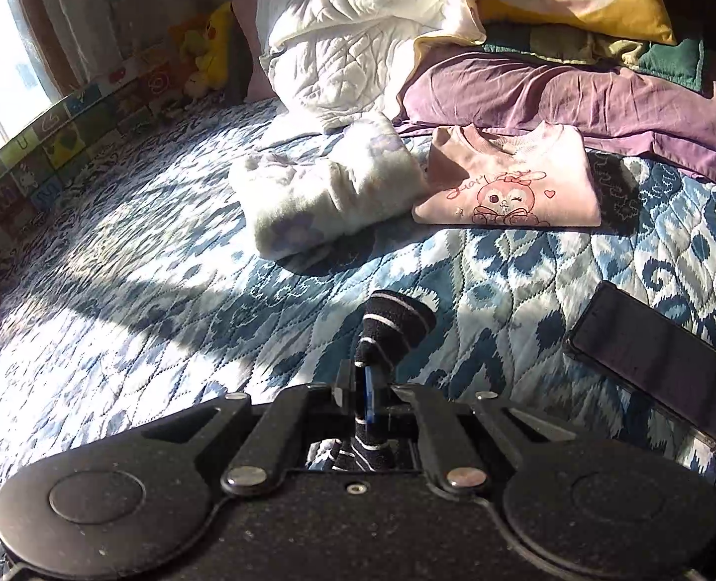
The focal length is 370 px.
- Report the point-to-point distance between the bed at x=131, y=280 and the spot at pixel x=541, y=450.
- The distance is about 61cm.
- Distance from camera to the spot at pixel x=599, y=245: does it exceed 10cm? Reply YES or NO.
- YES
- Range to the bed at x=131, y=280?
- Around 52cm.
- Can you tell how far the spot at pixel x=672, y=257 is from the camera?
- It's about 25cm away.
